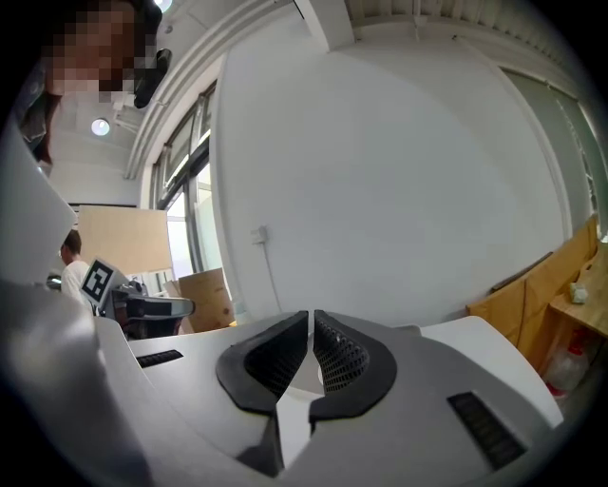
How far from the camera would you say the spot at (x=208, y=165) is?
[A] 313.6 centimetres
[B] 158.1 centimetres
B
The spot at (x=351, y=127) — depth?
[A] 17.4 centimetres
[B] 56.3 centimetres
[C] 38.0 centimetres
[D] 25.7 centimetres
B
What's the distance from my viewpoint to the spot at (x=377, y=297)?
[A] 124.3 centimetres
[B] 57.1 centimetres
B
